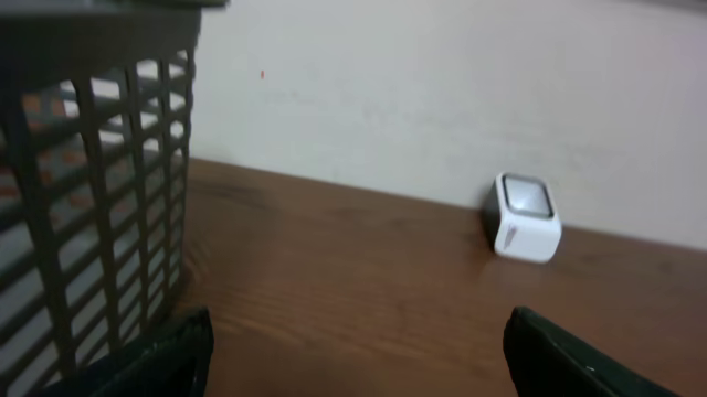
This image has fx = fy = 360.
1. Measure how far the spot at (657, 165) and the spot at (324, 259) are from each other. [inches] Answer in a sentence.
The distance separating the spot at (657, 165) and the spot at (324, 259) is roughly 22.7 in.
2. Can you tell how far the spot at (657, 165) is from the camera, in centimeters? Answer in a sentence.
In this image, the depth of the spot at (657, 165) is roughly 59.2 cm.
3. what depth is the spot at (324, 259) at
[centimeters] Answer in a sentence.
Seen from the camera, the spot at (324, 259) lies at a depth of 44.8 cm.
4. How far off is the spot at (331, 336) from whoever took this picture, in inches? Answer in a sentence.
The spot at (331, 336) appears at a camera distance of 13.7 in.
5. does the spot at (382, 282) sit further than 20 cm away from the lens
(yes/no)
yes
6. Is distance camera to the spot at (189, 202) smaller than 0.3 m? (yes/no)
no
